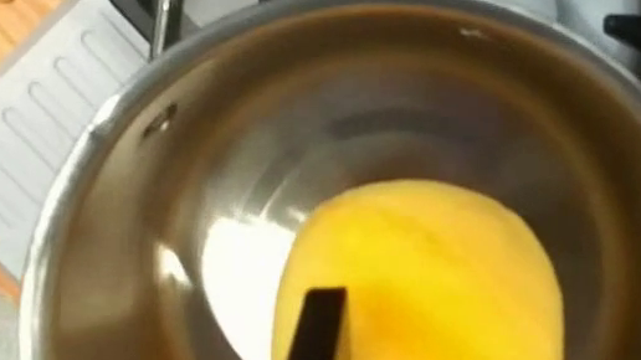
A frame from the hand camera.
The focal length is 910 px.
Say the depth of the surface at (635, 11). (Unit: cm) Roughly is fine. About 22 centimeters from the camera.
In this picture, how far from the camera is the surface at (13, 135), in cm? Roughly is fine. It's roughly 26 centimeters from the lens.
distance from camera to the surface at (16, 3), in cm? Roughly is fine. I'd estimate 27 centimeters.
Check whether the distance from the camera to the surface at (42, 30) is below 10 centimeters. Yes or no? No.
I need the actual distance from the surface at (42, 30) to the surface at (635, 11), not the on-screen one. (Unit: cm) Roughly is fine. That's roughly 16 centimeters.
